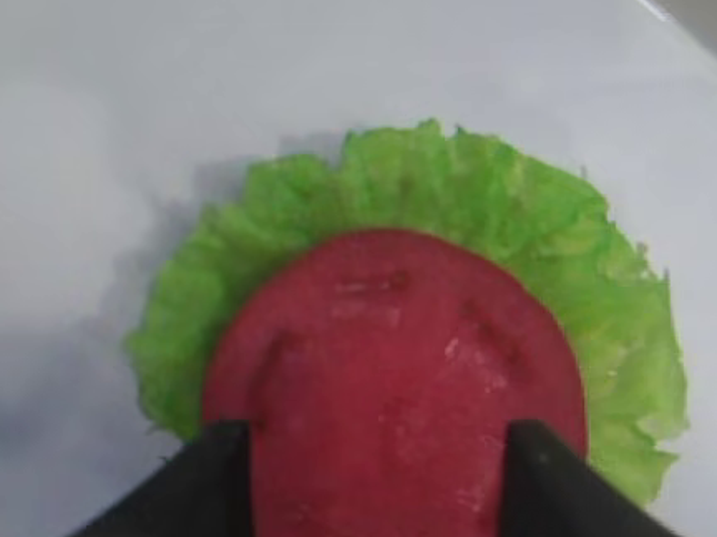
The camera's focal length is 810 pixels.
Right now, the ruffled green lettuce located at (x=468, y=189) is 3.1in from the gripper tips.
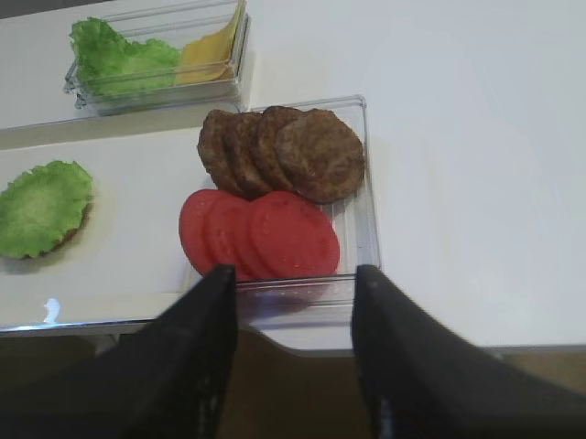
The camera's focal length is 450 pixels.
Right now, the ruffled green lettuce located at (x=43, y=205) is 16.5in from the gripper tips.
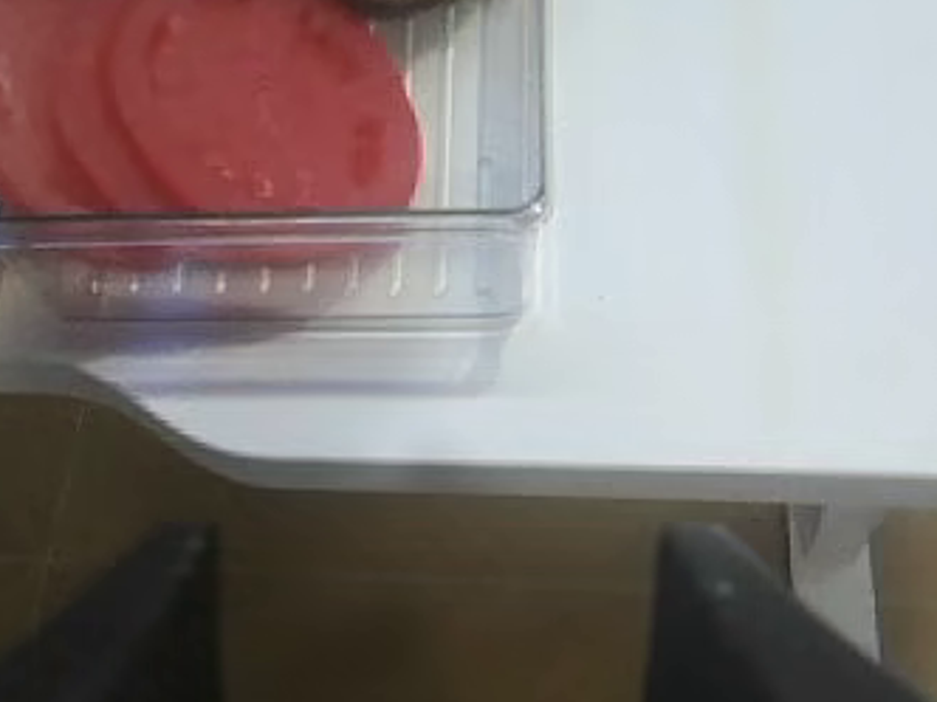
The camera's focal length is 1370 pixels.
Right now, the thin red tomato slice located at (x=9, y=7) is 9.4in from the gripper tips.
